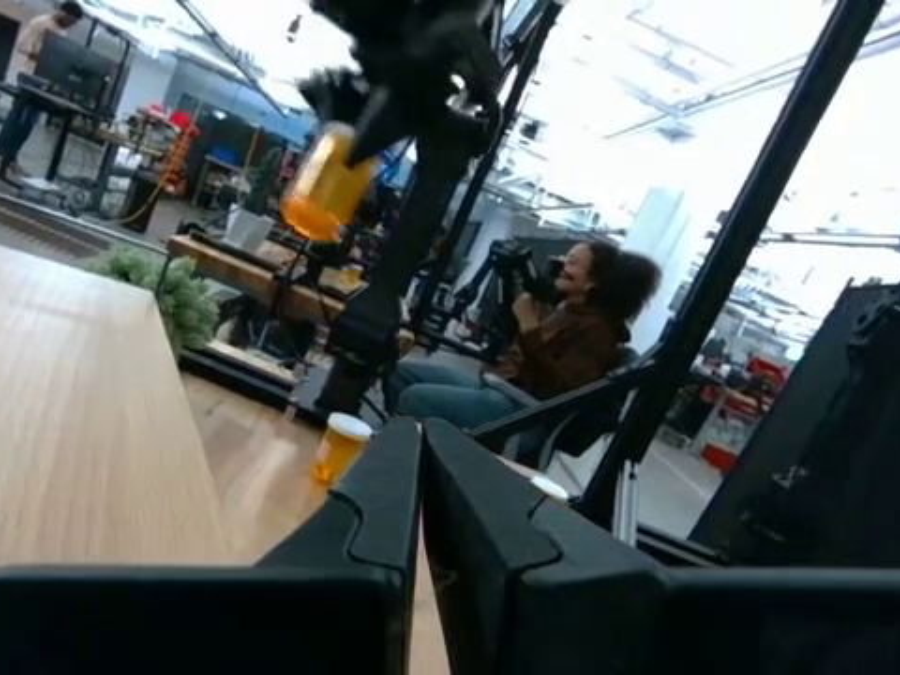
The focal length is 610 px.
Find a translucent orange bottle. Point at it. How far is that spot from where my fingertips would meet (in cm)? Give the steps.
Where the fingertips would meet: pixel (429, 449), depth ≈ 11.0 cm
Translucent orange bottle: pixel (329, 186), depth ≈ 38.5 cm
Forward = object depth − fingertip depth = 38.5 − 11.0 = 27.5 cm
Right of the fingertips ≈ -3.8 cm
Down from the fingertips ≈ -11.8 cm
Straight-line distance = √(forward² + right² + down²) = √(27.5² + (-3.8)² + (-11.8)²) = 30.2 cm
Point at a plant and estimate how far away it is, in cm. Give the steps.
Position in the image: (126, 263)
Opposite edges: (121, 246), (212, 333)
Size in the image = √((212 − 121)² + (333 − 246)²) = 126 px
True size ≈ 13.1 cm
Depth = focal length × true size ÷ size in the image = 610 × 13.1 ÷ 126 = 63.4 cm
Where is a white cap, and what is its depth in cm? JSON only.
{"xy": [345, 424], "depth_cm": 62.0}
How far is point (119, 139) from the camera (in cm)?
490.6
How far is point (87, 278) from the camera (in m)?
0.431
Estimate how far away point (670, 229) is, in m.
4.708
